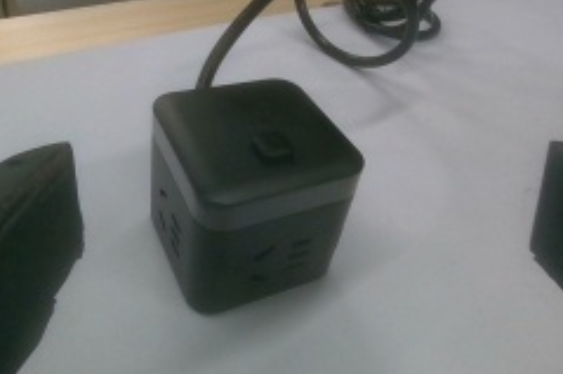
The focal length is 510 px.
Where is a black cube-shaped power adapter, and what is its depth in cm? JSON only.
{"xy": [255, 161], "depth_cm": 16.1}
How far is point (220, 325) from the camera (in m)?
0.177
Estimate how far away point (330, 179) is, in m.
0.162
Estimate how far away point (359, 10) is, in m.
0.387
